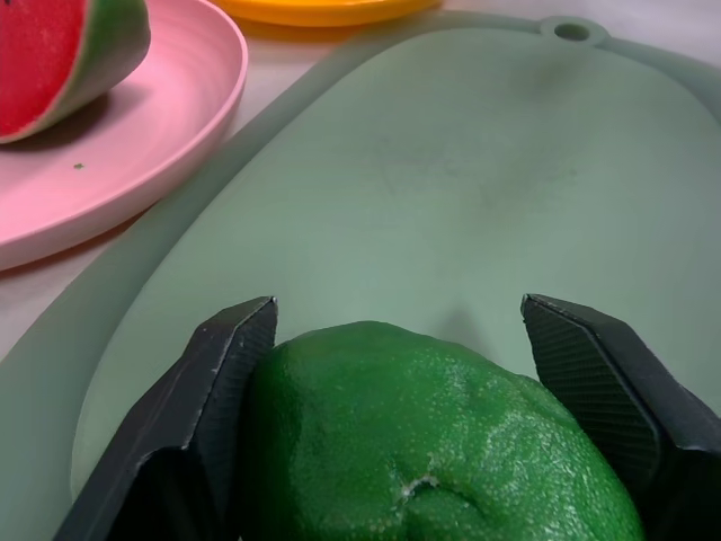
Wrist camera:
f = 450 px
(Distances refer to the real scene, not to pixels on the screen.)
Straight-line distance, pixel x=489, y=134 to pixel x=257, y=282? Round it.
Around 5 inches.

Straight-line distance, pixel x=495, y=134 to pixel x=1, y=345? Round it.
Around 7 inches.

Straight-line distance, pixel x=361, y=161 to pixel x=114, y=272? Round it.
Around 4 inches.

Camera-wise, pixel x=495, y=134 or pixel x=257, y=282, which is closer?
Pixel x=257, y=282.

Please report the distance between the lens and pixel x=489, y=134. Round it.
Around 7 inches.

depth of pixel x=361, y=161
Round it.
Around 7 inches.

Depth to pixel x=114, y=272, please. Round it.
Around 5 inches.

